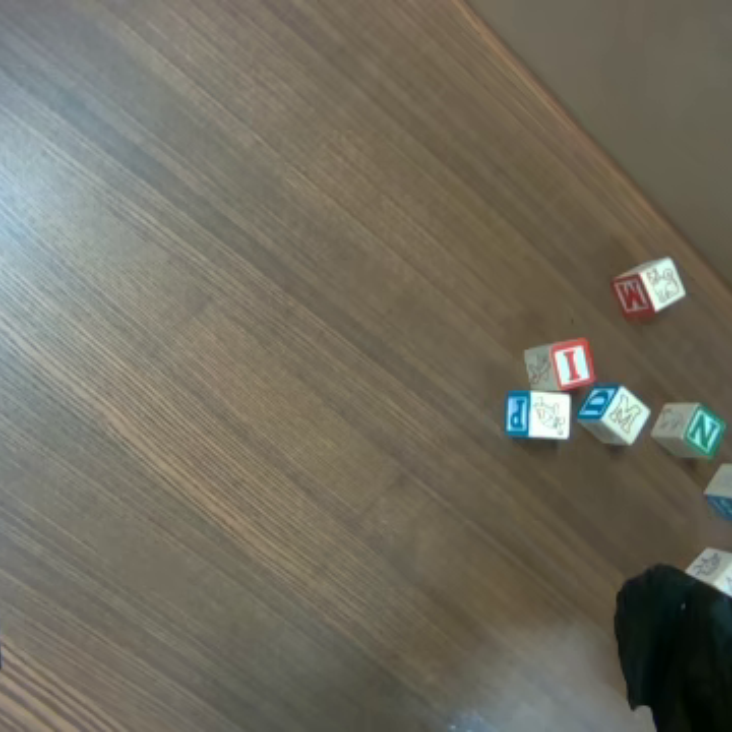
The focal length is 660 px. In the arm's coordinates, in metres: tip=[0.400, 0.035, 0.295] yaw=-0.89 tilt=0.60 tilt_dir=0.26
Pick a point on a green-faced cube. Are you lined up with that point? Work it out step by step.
Green-faced cube: at (690, 428)
Going straight down, the gripper lands at: (176, 467)
Error right in the picture ≈ 0.350 m
Error up in the picture ≈ 0.028 m
Picture right, in the arm's axes = (cos(yaw), sin(yaw)) = (cos(-0.89), sin(-0.89)) = (0.629, -0.777)
Picture up, in the arm's axes = (-sin(yaw), cos(yaw)) = (0.777, 0.629)
Move = error right · picture right + error up · picture up = 0.350 · (0.629, -0.777) + 0.028 · (0.777, 0.629) = (0.242, -0.254) m
New position = tip + move = (0.400, 0.035) + (0.242, -0.254) = (0.642, -0.219) m
Length of the move = √(0.242² + (-0.254)²) = 0.351 m
Lined up (within 0.02 m)? 0.351 ≥ 0.02, so no
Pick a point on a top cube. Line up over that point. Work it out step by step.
Top cube: at (649, 291)
Going straight down, the gripper lands at: (176, 467)
Error right in the picture ≈ 0.318 m
Error up in the picture ≈ 0.122 m
Picture right, in the arm's axes = (cos(yaw), sin(yaw)) = (cos(-0.89), sin(-0.89)) = (0.629, -0.777)
Picture up, in the arm's axes = (-sin(yaw), cos(yaw)) = (0.777, 0.629)
Move = error right · picture right + error up · picture up = 0.318 · (0.629, -0.777) + 0.122 · (0.777, 0.629) = (0.295, -0.170) m
New position = tip + move = (0.400, 0.035) + (0.295, -0.170) = (0.695, -0.135) m
Length of the move = √(0.295² + (-0.170)²) = 0.340 m
Lined up before moving (within 0.02 m)? 0.340 ≥ 0.02, so no
